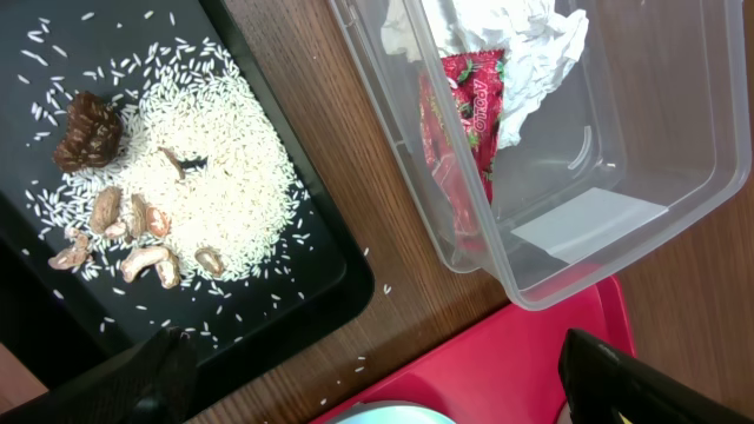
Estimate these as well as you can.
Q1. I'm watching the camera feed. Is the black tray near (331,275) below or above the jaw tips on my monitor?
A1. The black tray near (331,275) appears above the jaw tips in the photo.

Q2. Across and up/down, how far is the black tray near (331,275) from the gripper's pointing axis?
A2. The alignment correction needed for the black tray near (331,275) in the end effector's frame is 3.4 centimeters left and 9.3 centimeters down.

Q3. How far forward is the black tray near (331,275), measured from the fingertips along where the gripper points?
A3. Depth-wise, along the approach, the black tray near (331,275) lies in front of the fingers by 16.3 centimeters.

